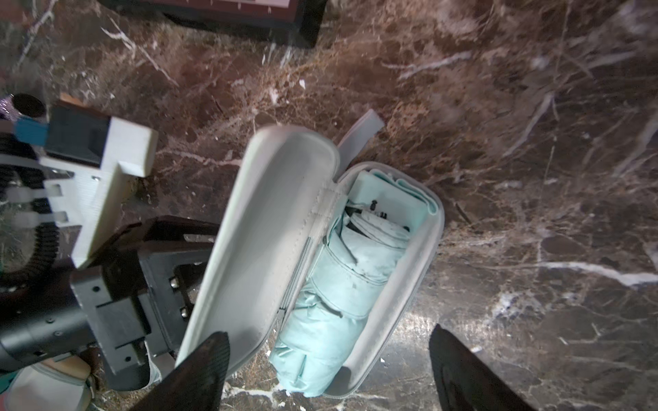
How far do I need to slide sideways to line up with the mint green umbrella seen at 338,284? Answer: Right: 7 mm
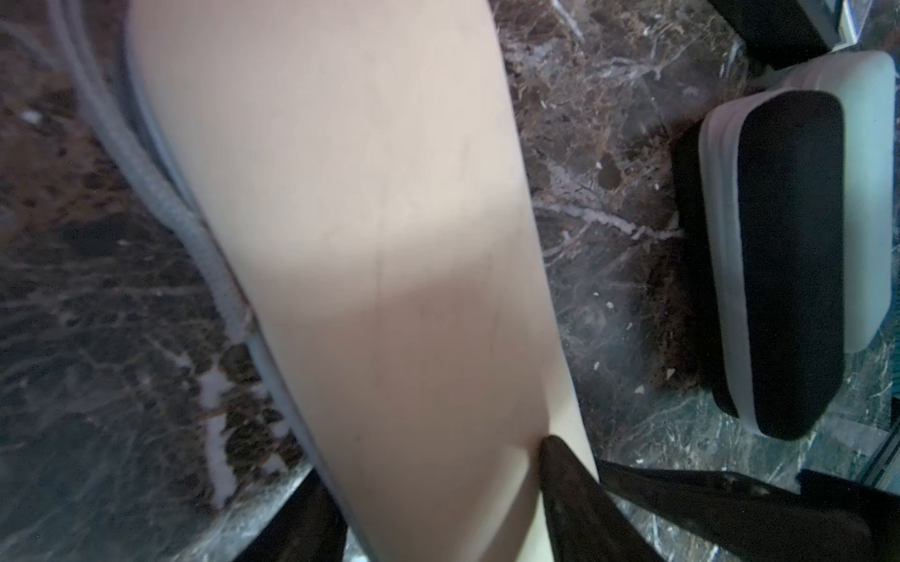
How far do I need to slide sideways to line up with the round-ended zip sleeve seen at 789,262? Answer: Right: 168 mm
